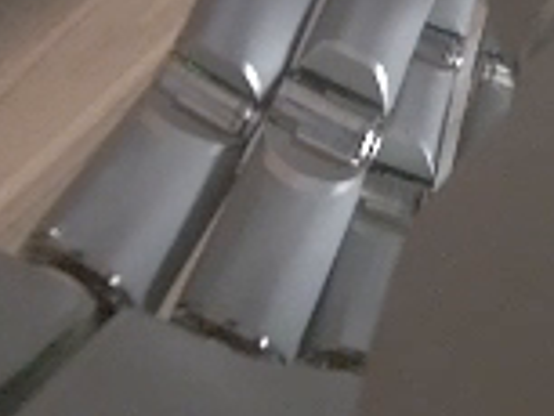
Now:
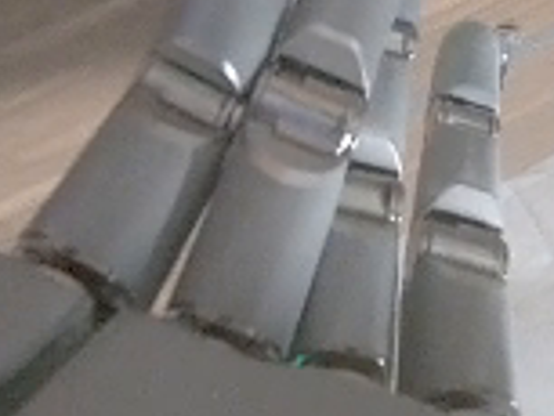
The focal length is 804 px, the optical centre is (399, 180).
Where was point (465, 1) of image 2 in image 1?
out of view
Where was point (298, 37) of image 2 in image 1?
moved
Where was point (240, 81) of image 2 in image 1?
moved
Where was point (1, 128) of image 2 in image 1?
out of view
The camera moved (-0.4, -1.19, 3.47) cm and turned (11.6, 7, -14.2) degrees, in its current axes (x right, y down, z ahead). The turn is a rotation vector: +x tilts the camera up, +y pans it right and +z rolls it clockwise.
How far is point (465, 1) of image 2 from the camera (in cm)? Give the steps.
In image 1: out of view, so can't triangulate
Estimated depth ≈ 24.5 cm
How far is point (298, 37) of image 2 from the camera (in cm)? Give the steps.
In image 1: it moved, so can't triangulate
Estimated depth ≈ 10.9 cm
